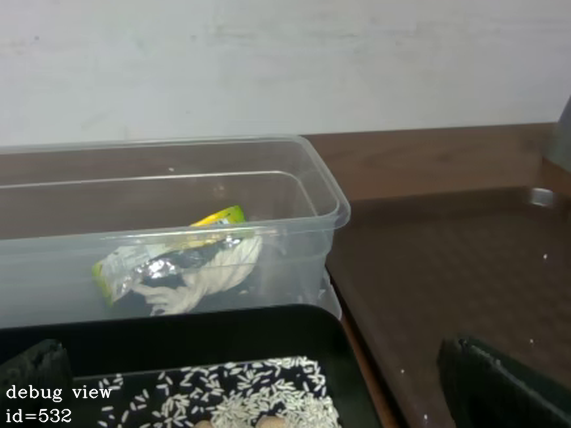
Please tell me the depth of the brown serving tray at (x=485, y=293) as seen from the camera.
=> 354 millimeters
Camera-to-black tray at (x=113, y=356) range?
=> 258 millimeters
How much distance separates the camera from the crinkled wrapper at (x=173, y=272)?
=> 252 millimeters
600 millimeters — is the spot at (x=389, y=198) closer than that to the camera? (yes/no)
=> yes
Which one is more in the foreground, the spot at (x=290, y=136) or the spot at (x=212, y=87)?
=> the spot at (x=290, y=136)
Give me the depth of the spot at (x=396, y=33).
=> 581 millimeters
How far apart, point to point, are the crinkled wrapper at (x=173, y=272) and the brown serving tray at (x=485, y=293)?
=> 250 millimeters
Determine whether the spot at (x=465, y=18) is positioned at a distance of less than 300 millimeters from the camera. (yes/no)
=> no
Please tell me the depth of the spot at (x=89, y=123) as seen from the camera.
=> 542 millimeters
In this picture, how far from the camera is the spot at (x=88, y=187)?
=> 336 millimeters
